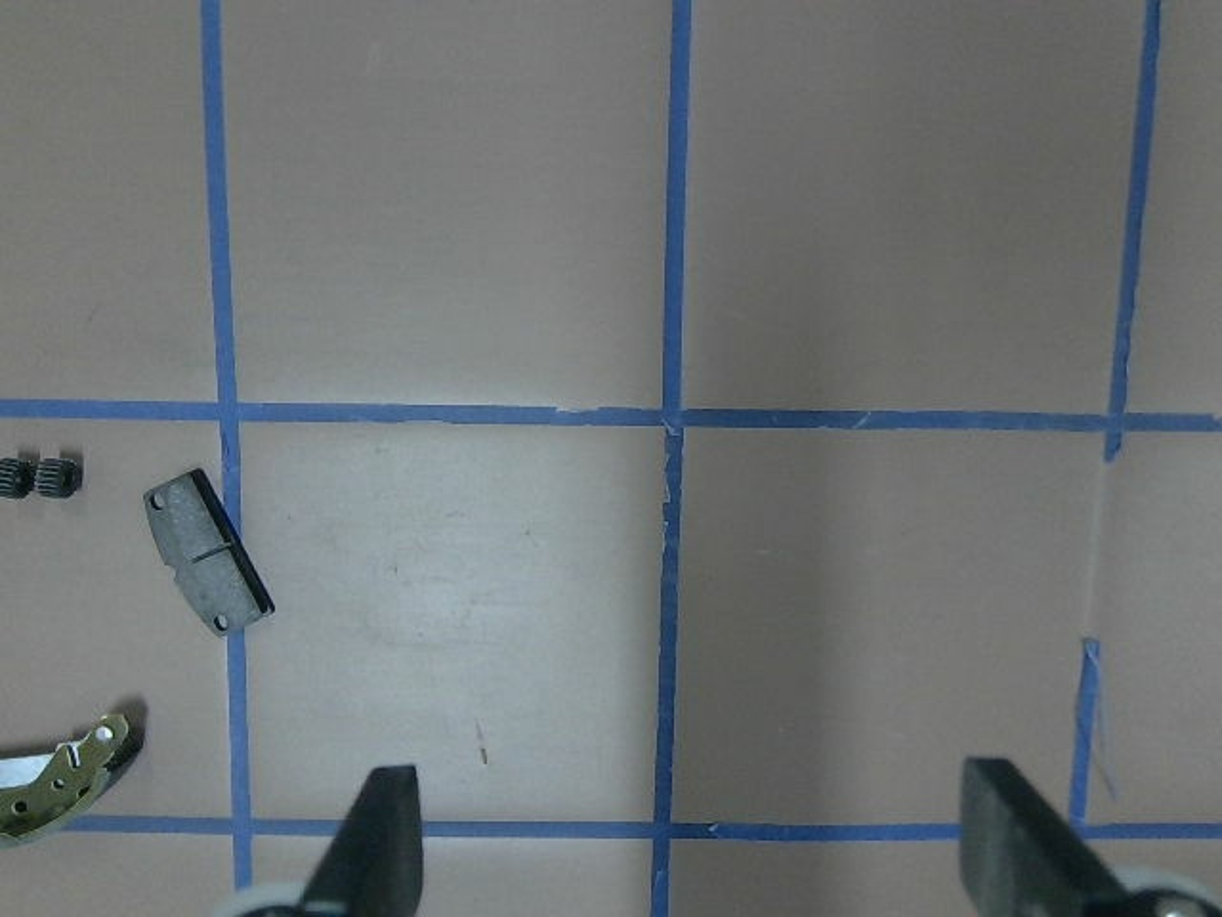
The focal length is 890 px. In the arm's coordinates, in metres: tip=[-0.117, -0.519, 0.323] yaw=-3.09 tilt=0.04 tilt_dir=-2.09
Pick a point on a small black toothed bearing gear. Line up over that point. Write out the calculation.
Small black toothed bearing gear: pixel (58, 478)
Spot straight below the gripper: (630, 520)
Error right in the picture: about -0.304 m
Error up in the picture: about 0.033 m
Picture right, in the arm's axes = (cos(yaw), sin(yaw)) = (cos(-3.09), sin(-3.09)) = (-0.999, -0.052)
Picture up, in the arm's axes = (-sin(yaw), cos(yaw)) = (0.052, -0.999)
Move = error right * picture right + error up * picture up = -0.304 * (-0.999, -0.052) + 0.033 * (0.052, -0.999) = (0.305, -0.017) m
Goal = tip + move = (-0.117, -0.519) + (0.305, -0.017) = (0.188, -0.536) m
Length of the move = sqrt(0.305^2 + (-0.017)^2) = 0.305 m
Lined up already (within 0.02 m)? 0.305 >= 0.02, so no
